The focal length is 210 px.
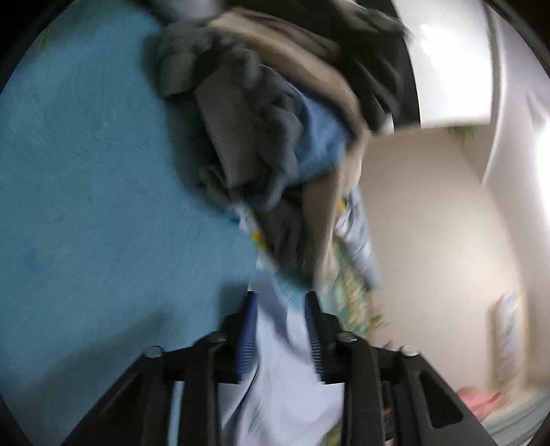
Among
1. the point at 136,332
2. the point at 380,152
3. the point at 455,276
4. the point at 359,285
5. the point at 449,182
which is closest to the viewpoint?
the point at 136,332

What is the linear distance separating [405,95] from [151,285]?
78.44 inches

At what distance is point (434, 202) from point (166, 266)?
9.572ft

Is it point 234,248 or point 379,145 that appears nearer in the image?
point 234,248

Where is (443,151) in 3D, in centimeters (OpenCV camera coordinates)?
(251.4, -135.8, 226.8)

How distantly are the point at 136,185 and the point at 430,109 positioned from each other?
215.5cm

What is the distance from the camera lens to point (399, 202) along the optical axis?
2381mm

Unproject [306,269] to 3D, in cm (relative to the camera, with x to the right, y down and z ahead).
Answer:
(4.3, 4.4, 32.0)

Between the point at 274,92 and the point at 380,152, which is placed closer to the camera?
the point at 274,92

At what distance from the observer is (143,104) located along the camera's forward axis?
122 millimetres

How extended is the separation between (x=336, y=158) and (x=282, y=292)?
187 mm

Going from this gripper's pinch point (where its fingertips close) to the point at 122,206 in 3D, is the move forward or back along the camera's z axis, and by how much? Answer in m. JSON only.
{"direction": "back", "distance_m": 0.023}

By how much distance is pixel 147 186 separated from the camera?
5.02 inches

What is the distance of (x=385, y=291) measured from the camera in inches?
80.61

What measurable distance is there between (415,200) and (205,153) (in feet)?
9.26

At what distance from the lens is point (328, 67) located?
0.19m

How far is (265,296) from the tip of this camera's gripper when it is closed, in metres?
0.08

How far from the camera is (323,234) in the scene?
24.9cm

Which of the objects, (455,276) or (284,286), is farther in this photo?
(455,276)

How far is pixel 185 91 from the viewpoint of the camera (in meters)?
0.15

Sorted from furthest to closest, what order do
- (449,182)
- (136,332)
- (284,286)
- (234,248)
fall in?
(449,182)
(284,286)
(234,248)
(136,332)

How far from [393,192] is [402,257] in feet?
3.05

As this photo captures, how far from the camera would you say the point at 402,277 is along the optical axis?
2013 millimetres

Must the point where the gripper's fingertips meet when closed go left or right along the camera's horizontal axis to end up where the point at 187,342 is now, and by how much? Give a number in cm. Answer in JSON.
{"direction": "left", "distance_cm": 6.6}

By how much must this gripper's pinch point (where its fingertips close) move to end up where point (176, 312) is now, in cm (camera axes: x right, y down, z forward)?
(-7.2, 1.6, 0.1)

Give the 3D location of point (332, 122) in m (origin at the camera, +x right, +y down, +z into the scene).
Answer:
(0.065, -0.142, 0.219)

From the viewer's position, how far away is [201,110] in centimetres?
14.7
